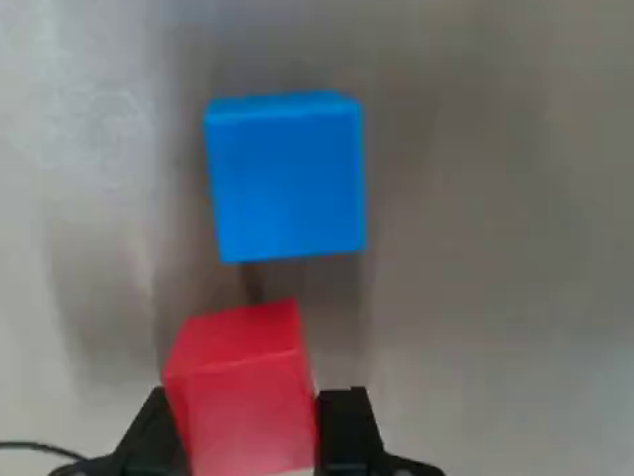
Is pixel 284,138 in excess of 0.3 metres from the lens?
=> No.
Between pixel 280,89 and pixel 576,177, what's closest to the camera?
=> Pixel 280,89.
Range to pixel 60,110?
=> 0.138 metres.
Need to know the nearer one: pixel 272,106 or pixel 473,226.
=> Pixel 272,106.
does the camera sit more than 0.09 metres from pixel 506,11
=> Yes.
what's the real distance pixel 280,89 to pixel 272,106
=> 0.024 metres.
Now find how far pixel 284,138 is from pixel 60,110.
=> 0.068 metres.
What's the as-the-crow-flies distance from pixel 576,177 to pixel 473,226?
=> 0.035 metres.
